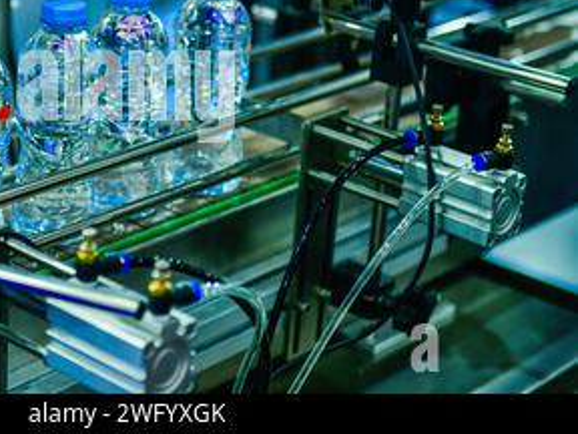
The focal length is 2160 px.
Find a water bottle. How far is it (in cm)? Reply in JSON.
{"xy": [55, 115], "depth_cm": 174.0}
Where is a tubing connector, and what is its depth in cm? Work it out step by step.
Position in the image: (161, 288)
Edges: (159, 314), (163, 260)
Span in the image = √((163 - 159)² + (314 - 260)²) = 54 px
True span ≈ 3.4 cm
Depth = focal length × true span / span in the image = 2160 × 3.4 / 54 = 136.0 cm
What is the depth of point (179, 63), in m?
1.793
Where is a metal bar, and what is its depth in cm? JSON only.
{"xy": [3, 272], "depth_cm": 138.8}
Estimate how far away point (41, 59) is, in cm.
173.8
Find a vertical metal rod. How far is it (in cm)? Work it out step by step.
Position in the image: (382, 209)
Edges: (376, 274), (394, 87)
Span in the image = √((394 - 376)² + (274 - 87)²) = 188 px
True span ≈ 15.8 cm
Depth = focal length × true span / span in the image = 2160 × 15.8 / 188 = 181.5 cm
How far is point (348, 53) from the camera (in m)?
1.956
